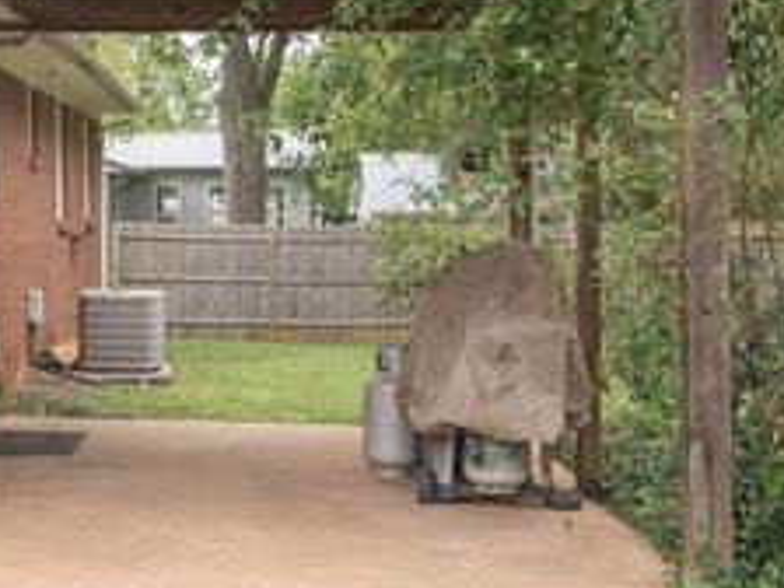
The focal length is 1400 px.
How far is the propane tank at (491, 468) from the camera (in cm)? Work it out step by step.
Opposite edges: (460, 465), (530, 465)
Real span: about 33.1 cm
Apparent span = 530 - 460 = 70 px
Depth = focal length * real span / apparent span = 1400 * 33.1 / 70 = 662.0 cm
